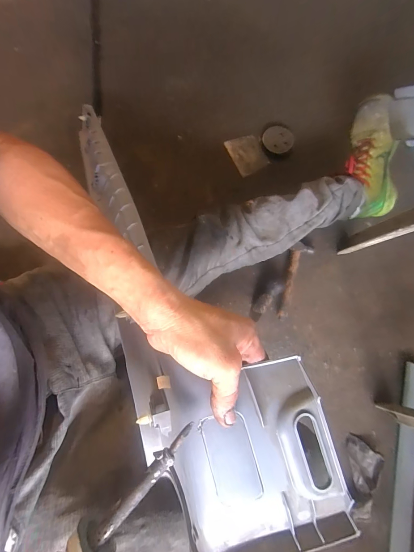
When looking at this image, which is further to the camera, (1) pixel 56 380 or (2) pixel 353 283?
(2) pixel 353 283

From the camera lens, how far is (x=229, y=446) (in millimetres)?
241

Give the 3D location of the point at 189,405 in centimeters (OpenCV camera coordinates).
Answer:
(-1.6, 11.5, 25.3)

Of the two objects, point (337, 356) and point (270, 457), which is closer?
point (270, 457)

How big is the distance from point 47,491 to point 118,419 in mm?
98

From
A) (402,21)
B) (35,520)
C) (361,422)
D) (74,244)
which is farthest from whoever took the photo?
(402,21)

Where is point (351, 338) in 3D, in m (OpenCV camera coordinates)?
(0.341, 0.145, 0.673)

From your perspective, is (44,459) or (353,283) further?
(353,283)

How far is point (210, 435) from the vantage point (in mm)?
242

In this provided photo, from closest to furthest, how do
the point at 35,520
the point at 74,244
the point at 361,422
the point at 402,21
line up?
the point at 74,244
the point at 35,520
the point at 361,422
the point at 402,21

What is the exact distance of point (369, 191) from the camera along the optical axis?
60.3 centimetres

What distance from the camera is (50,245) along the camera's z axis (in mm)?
245

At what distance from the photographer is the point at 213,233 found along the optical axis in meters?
0.461

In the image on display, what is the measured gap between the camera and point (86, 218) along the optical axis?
0.760 ft

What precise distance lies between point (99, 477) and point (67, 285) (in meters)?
0.235

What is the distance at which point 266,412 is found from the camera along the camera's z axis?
0.242m

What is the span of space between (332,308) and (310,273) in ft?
0.323

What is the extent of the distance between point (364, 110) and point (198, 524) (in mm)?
732

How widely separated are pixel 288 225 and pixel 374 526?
0.625 metres

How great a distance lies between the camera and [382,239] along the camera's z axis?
0.550 m

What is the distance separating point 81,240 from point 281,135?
2.242ft

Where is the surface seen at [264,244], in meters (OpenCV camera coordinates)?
(0.114, -0.065, 0.547)

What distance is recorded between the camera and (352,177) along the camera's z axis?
59.5cm
